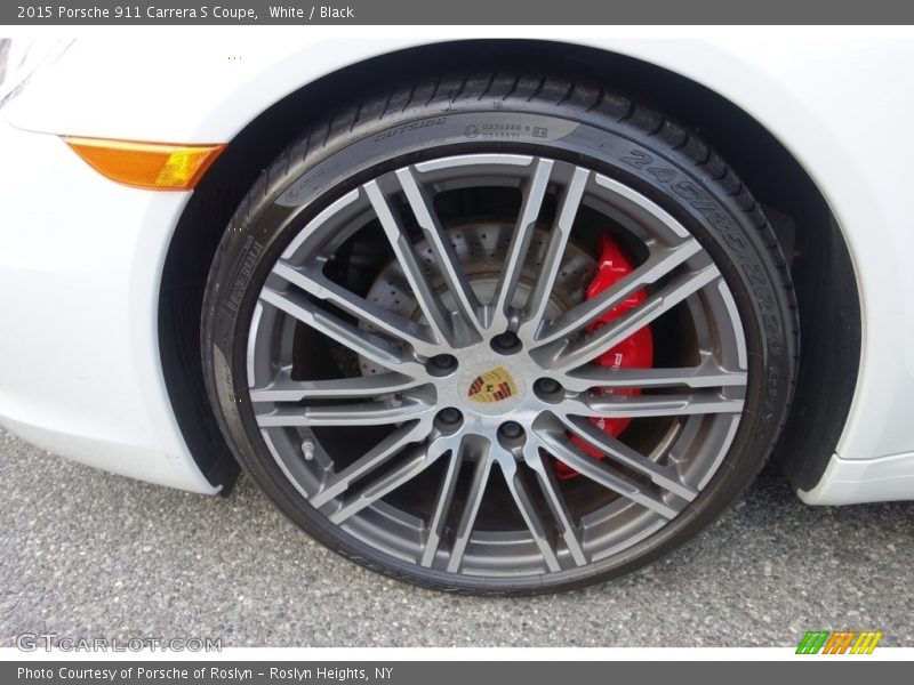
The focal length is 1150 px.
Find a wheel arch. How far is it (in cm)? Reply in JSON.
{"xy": [535, 57], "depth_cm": 123.4}
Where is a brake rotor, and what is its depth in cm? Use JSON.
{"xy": [564, 296], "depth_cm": 137.0}
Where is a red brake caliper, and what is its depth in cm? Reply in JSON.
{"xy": [624, 349], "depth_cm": 140.9}
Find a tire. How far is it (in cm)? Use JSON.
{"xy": [498, 330], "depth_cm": 128.2}
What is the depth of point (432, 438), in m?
1.370
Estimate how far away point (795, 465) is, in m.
1.408
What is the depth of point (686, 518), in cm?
137.8
